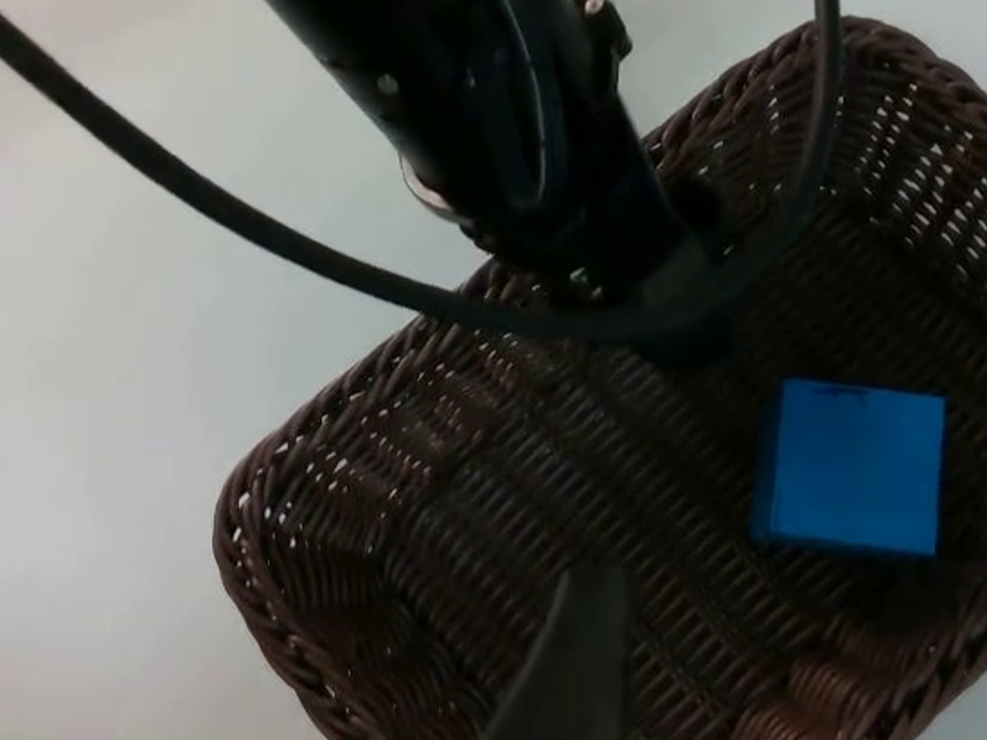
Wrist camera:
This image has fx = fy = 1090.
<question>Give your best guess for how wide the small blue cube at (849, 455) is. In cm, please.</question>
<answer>The physical width of the small blue cube at (849, 455) comes out to 6 cm.</answer>
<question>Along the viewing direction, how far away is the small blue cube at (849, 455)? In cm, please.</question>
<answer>In this image, the depth of the small blue cube at (849, 455) is roughly 34 cm.</answer>
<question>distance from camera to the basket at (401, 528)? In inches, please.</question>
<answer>The camera is separated from the basket at (401, 528) by 16 in.</answer>
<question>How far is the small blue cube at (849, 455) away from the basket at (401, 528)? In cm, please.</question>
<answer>A straight line from the small blue cube at (849, 455) to the basket at (401, 528) would be 16 cm long.</answer>
